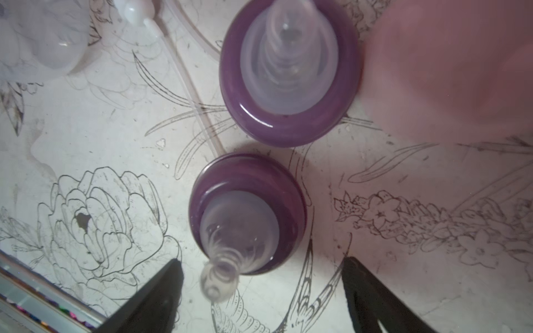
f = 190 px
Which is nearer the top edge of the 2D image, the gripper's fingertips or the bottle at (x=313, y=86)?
the bottle at (x=313, y=86)
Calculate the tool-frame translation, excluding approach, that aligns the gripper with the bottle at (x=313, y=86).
right 20 millimetres, up 80 millimetres
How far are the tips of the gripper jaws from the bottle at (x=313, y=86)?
approx 85 millimetres
